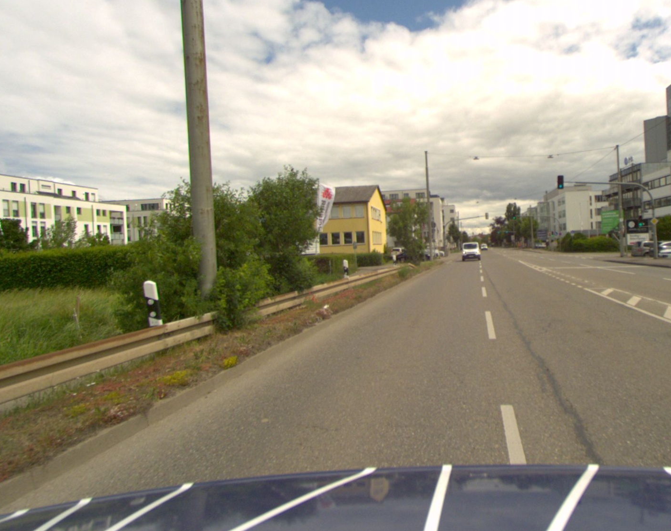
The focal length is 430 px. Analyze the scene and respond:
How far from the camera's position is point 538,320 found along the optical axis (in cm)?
848

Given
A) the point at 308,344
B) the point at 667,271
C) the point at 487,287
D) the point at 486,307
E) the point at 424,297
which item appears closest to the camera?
the point at 308,344

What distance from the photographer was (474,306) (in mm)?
11127

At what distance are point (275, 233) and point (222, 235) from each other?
2.02 m

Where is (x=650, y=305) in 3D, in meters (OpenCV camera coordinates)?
(7.73, 1.03, 9.19)

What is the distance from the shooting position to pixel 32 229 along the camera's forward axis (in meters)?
78.7

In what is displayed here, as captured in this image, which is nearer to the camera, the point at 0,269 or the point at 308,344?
the point at 308,344

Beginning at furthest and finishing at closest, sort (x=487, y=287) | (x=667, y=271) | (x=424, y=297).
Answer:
(x=667, y=271), (x=487, y=287), (x=424, y=297)

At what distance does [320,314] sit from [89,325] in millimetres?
7788

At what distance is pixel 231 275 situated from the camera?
7780 mm

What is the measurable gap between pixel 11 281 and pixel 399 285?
35.7m

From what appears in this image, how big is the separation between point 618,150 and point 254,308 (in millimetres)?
38497

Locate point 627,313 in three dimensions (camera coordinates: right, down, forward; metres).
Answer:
(6.50, 1.12, 8.49)

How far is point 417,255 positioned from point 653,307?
20927 mm

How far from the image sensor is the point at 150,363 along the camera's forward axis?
5882 mm

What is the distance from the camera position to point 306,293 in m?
10.5

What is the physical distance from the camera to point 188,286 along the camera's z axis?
7248 mm

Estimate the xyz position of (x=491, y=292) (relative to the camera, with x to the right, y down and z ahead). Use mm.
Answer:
(5305, 968, 13988)

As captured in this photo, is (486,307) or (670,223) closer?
(486,307)

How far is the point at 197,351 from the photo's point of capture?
267 inches

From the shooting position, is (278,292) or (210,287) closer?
(210,287)

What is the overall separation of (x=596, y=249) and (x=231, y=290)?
5473 centimetres

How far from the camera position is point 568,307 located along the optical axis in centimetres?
988
